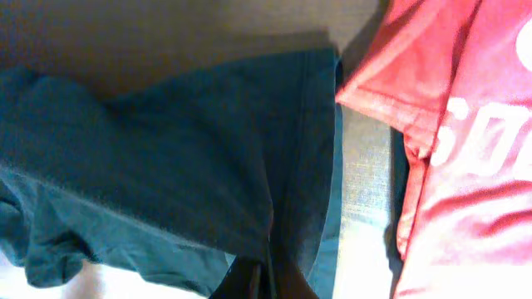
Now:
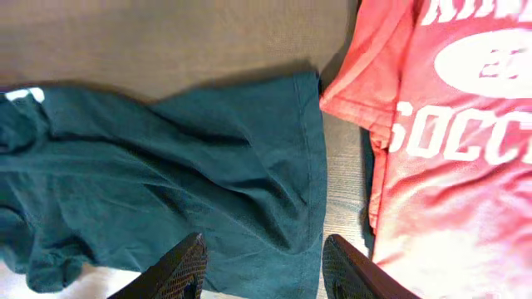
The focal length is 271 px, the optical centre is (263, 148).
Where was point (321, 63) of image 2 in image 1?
[343, 38]
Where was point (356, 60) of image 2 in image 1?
[391, 37]
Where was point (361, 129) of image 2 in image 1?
[392, 129]
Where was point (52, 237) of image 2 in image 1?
[47, 233]
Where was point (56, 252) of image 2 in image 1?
[52, 249]
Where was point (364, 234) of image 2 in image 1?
[390, 256]
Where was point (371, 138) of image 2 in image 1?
[407, 143]
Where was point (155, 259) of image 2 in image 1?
[154, 263]
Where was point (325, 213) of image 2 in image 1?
[340, 228]
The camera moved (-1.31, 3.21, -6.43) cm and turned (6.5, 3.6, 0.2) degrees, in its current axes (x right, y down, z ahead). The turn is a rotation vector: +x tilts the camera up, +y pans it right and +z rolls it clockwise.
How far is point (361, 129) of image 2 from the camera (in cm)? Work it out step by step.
In image 1: (392, 129)
Lens distortion: small
Corrected for the turn = (392, 129) rotated by (-6.5, -3.6, -0.2) degrees = (371, 159)
Parallax in y = 159 - 129 = 30 px
Pixels from centre = 159 - 148 = 11 px
Depth = (focal length * move down - pixels from centre * move ahead) / parallax = (271 * 3.21 - 11 * (-6.43)) / 30 = (869.91 - (-70.73)) / 30 = 940.64 / 30 = 31.4 cm
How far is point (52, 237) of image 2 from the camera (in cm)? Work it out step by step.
In image 1: (47, 233)
Lens distortion: small
Corrected for the turn = (47, 233) rotated by (-6.5, -3.6, -0.2) degrees = (7, 275)
Parallax in x = 7 - 52 = -45 px
Pixels from centre = 7 - 263 = -256 px
Depth = (focal length * move right - pixels from centre * move ahead) / parallax = (271 * (-1.31) - (-256) * (-6.43)) / (-45) = (-355.01 - 1646.08) / (-45) = -2001.09 / (-45) = 44.5 cm
